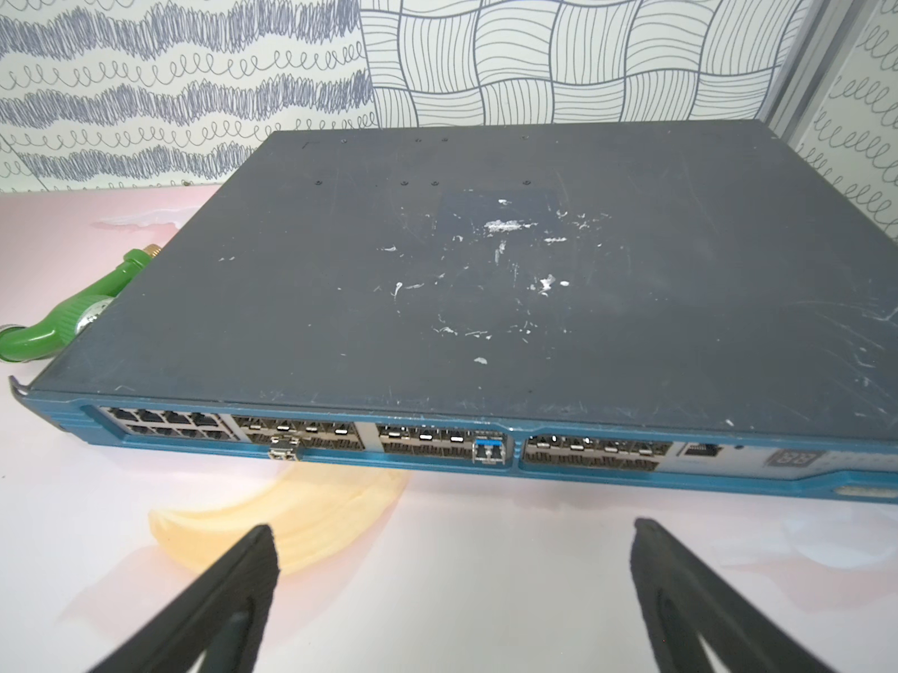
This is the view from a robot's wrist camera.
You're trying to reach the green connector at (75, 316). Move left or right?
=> The answer is left.
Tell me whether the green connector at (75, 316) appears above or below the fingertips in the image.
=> In the image, the green connector at (75, 316) is above the fingertips.
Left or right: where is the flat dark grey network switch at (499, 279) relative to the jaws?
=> The flat dark grey network switch at (499, 279)? right.
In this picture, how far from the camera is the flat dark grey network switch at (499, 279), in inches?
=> Looks like 8.4 in.
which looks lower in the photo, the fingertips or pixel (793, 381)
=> In the photo, the fingertips appear lower than pixel (793, 381).
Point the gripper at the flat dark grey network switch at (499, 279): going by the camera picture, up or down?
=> Up.
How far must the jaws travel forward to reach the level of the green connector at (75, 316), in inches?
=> Estimated 5.8 in.
